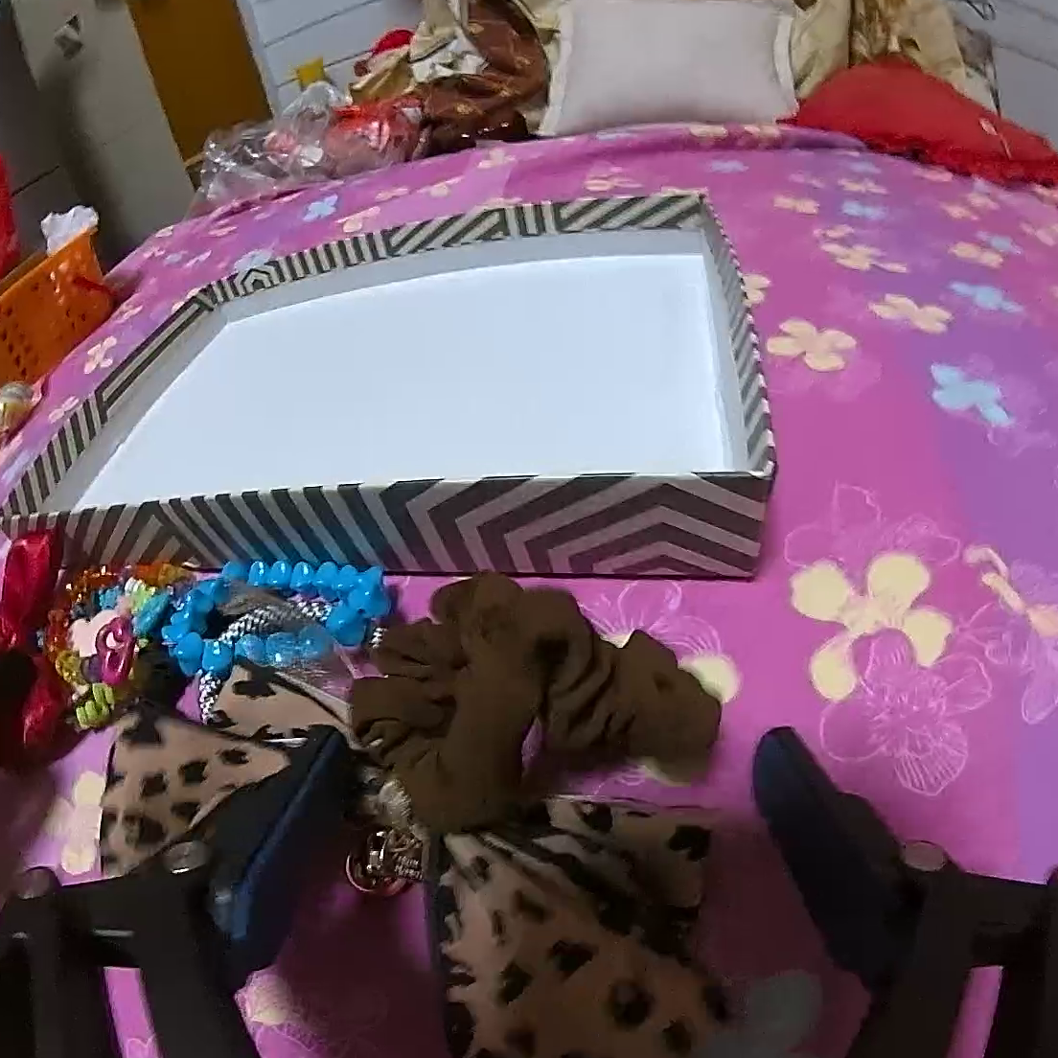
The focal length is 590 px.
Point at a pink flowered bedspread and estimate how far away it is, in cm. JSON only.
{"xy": [1024, 605], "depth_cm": 12.7}
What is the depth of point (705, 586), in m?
0.152
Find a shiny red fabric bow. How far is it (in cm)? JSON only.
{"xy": [45, 708], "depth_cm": 14.1}
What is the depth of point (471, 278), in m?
0.299
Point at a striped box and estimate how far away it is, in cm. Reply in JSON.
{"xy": [593, 522], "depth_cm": 14.1}
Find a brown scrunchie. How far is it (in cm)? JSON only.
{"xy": [502, 656], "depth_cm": 10.8}
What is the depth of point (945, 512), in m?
0.152
